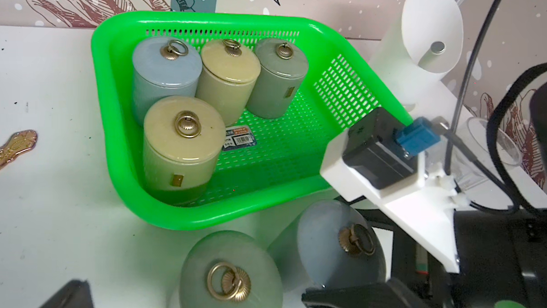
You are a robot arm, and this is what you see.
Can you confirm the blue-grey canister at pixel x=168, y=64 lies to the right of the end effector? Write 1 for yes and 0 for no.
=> 0
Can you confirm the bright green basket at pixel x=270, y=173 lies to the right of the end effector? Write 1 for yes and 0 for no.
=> 1
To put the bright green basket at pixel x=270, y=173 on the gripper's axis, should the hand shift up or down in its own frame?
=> down
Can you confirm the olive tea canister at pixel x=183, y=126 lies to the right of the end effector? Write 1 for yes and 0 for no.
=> 0
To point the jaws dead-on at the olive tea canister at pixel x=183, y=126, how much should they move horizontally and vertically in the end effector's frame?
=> 5 centimeters to the left; 4 centimeters down
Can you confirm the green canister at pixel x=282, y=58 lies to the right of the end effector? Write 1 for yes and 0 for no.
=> 1
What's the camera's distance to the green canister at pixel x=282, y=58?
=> 41 centimeters
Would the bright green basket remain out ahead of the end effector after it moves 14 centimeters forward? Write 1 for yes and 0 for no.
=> 1
